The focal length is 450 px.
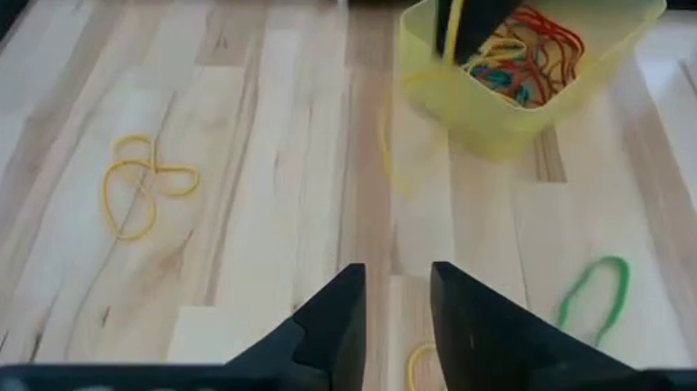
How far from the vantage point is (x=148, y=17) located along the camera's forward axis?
434mm

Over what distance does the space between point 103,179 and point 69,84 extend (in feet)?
0.37

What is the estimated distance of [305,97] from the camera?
0.38 meters

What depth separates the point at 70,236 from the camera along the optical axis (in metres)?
0.31

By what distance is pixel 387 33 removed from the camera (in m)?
0.42

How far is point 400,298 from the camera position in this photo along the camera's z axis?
283 mm

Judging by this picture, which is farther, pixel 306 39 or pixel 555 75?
pixel 306 39

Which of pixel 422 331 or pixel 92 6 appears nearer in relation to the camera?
pixel 422 331

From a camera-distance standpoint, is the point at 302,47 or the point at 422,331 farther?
the point at 302,47

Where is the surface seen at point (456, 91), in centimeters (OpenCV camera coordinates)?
(7.7, -7.4, 31.7)

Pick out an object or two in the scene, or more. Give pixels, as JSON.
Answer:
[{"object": "yellow band", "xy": [143, 183]}, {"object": "green band", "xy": [595, 296]}]

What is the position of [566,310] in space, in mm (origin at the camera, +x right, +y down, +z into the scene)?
(139, 73, 277)

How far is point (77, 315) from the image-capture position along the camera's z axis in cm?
27.9

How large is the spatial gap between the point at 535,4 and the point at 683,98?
0.16 metres

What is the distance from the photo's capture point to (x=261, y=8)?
439 mm

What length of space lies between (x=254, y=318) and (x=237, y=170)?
11.6cm

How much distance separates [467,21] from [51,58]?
39.1 centimetres

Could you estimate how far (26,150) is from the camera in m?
0.35
